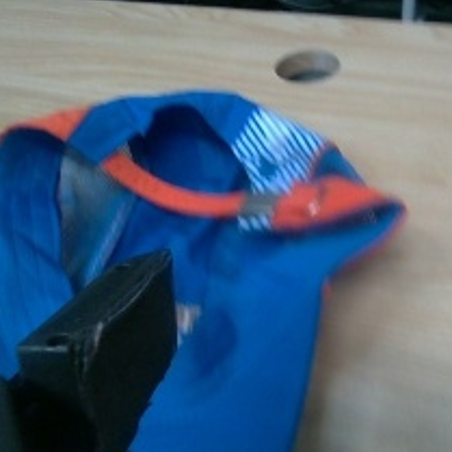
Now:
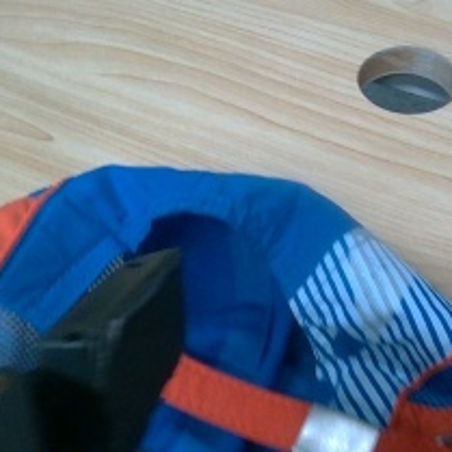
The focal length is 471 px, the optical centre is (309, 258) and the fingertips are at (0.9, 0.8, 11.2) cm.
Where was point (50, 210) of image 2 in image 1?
[97, 111]
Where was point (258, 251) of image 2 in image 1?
[214, 125]
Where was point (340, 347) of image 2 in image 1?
[263, 170]
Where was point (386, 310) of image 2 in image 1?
[283, 140]
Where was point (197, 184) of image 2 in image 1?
[177, 97]
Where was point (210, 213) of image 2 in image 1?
[186, 102]
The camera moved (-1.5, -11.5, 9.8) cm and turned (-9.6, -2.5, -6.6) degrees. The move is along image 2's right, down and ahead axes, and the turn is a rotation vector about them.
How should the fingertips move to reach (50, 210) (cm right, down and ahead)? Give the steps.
Same point in image 1: (97, 111)
Lens distortion: small
With the camera's turn undone = (97, 111) rotated by (9.6, 2.5, 6.6) degrees = (130, -2)
Shift in y = -2 − 210 = -212 px
Pixels from centre = -2 − 258 = -260 px
Depth = (focal length × move down − pixels from centre × move ahead) / shift = (471 × (-11.5) − (-260) × 9.8) / (-212) = (-5416.5 − (-2548)) / (-212) = -2868.5 / (-212) = 13.5 cm
Right of the camera = (x − centre x) × depth / focal length = (50 − 309) × 13.5 / 471 = -7.4 cm
Down from the camera = (y − centre y) × depth / focal length = (210 − 258) × 13.5 / 471 = -1.4 cm
From the fingertips = (right, down, depth) − fingertips = (-7.4, -1.4, 13.5) − (0.9, 0.8, 11.2) = (-8.3, -2.2, 2.3) cm
If I closed now, would that point be between the fingertips? no
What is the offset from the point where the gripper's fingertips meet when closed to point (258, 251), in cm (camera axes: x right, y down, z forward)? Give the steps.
Same point in image 1: (214, 125)
Lens distortion: small
With the camera's turn undone = (214, 125) rotated by (9.6, 2.5, 6.6) degrees = (251, 26)
Shift in y = 26 − 251 = -225 px
Pixels from centre = 26 − 258 = -232 px
Depth = (focal length × move down − pixels from centre × move ahead) / shift = (471 × (-11.5) − (-232) × 9.8) / (-225) = (-5416.5 − (-2273.6)) / (-225) = -3142.9 / (-225) = 14.0 cm
Right of the camera = (x − centre x) × depth / focal length = (258 − 309) × 14.0 / 471 = -1.5 cm
Down from the camera = (y − centre y) × depth / focal length = (251 − 258) × 14.0 / 471 = -0.2 cm
From the fingertips = (right, down, depth) − fingertips = (-1.5, -0.2, 14.0) − (0.9, 0.8, 11.2) = (-2.4, -1.0, 2.8) cm
If I closed now, would that point be between the fingertips? no
